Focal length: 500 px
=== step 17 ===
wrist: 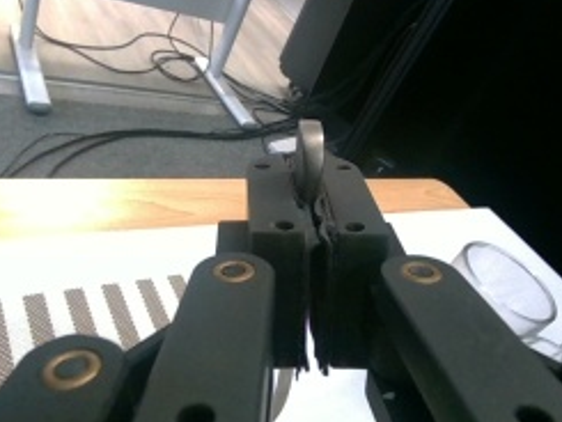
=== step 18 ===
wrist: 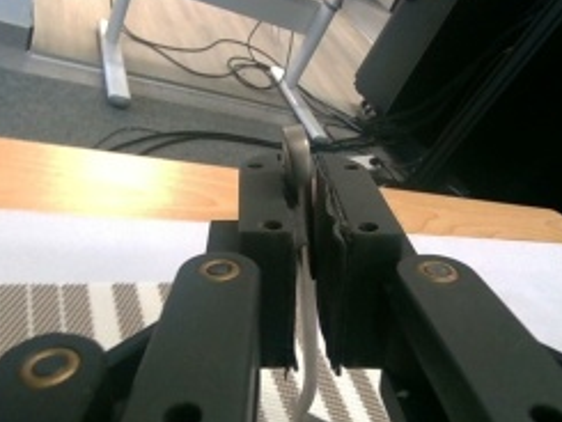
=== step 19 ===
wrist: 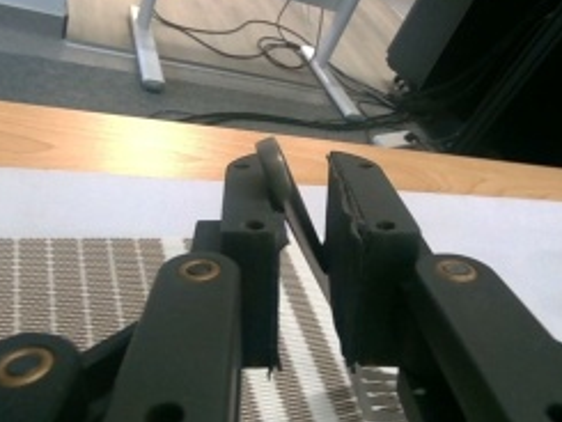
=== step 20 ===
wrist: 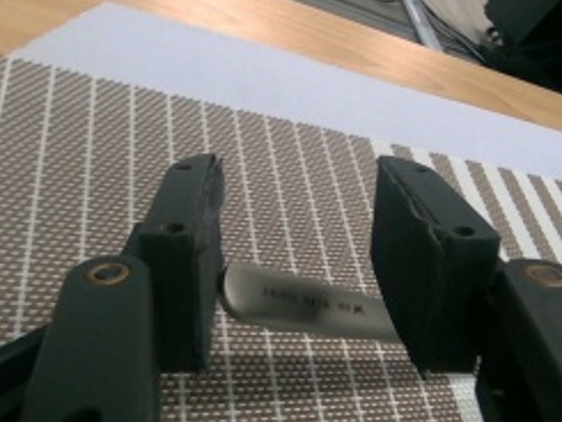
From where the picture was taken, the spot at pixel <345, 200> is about 0.19 metres away.
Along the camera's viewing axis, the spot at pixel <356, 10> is 1.76 metres out.
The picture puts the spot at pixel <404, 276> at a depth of 0.09 metres.
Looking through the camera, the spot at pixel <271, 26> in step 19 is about 2.27 metres away.
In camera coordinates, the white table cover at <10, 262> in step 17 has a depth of 0.29 metres.
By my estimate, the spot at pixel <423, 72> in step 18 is 1.76 metres from the camera.
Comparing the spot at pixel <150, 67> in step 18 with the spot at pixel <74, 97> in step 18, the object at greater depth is the spot at pixel <150, 67> in step 18.
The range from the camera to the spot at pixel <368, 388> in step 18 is 0.26 metres.
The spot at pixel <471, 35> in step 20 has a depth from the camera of 2.09 metres.
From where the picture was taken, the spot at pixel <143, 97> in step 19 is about 1.49 metres away.
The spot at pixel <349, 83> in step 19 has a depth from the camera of 2.14 metres.
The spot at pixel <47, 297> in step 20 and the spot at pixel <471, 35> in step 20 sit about 2.28 metres from each other.
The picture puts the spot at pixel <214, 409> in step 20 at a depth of 0.12 metres.
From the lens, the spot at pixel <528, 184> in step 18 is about 1.56 metres away.
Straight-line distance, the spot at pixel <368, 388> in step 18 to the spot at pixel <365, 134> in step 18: 1.93 metres.
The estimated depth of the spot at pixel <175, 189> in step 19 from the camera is 0.27 metres.
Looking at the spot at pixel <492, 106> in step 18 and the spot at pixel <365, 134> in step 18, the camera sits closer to the spot at pixel <492, 106> in step 18.
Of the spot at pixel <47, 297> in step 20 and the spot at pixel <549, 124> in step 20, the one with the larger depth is the spot at pixel <549, 124> in step 20.
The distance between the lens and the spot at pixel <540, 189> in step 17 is 1.39 metres.
